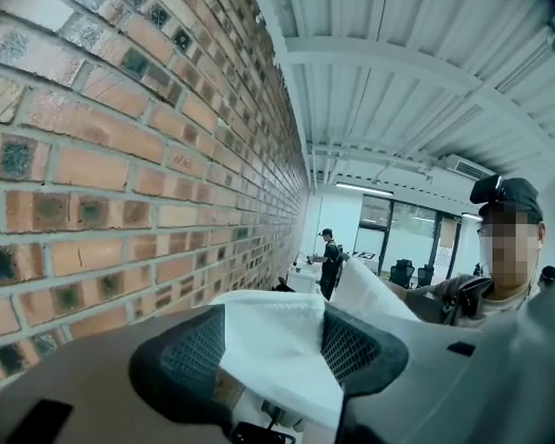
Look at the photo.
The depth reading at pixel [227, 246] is 21.6 inches.
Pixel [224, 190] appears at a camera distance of 18.8 inches.
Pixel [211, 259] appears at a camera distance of 18.3 inches.
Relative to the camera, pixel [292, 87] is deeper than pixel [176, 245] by 25.9 inches.
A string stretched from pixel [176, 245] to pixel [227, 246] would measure 9.3 inches.
